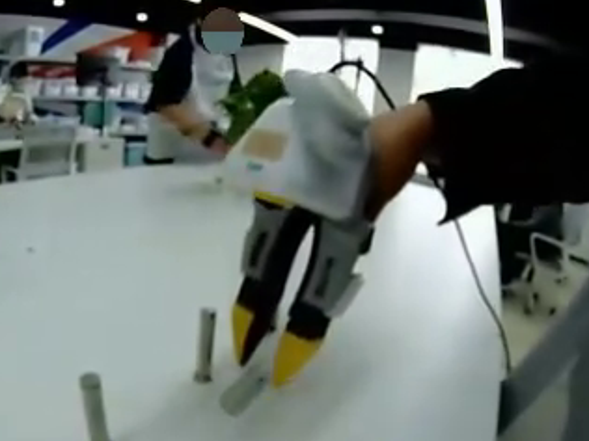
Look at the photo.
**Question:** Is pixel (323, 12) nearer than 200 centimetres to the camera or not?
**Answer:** no

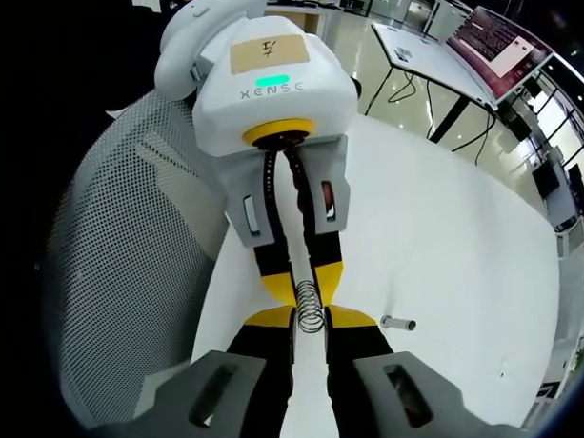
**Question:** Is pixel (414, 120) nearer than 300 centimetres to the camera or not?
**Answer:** yes

